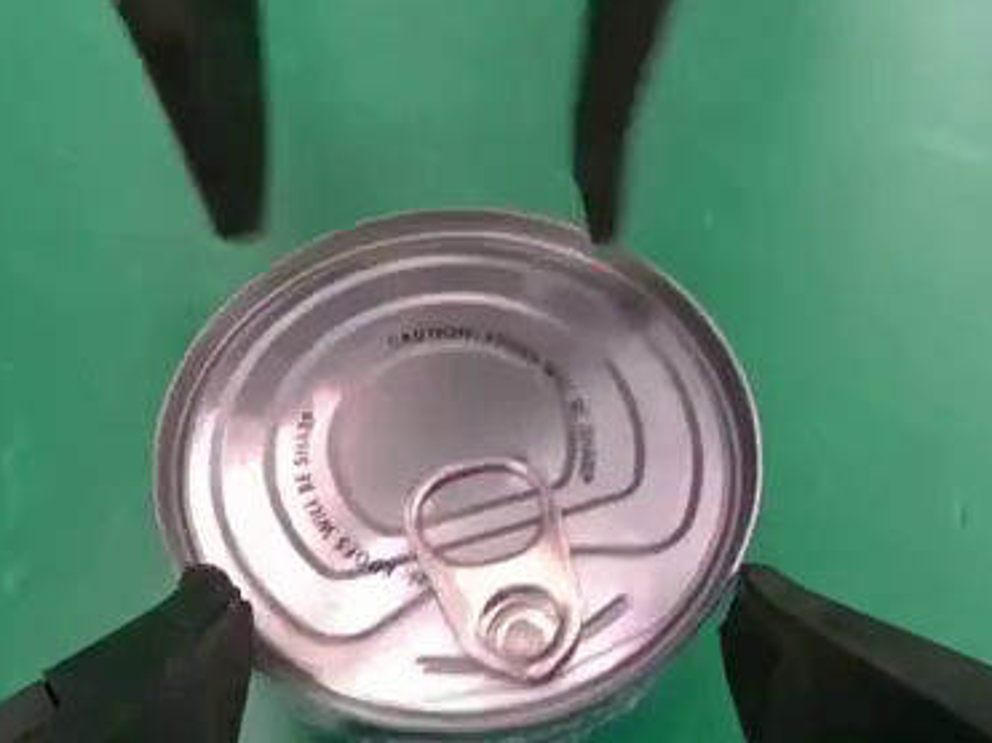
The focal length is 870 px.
measured depth of the silver-topped can located at <461, 439> = 123 mm.
Camera frame vertical offset sign from the tool axis for the silver-topped can located at <461, 439> = Up.
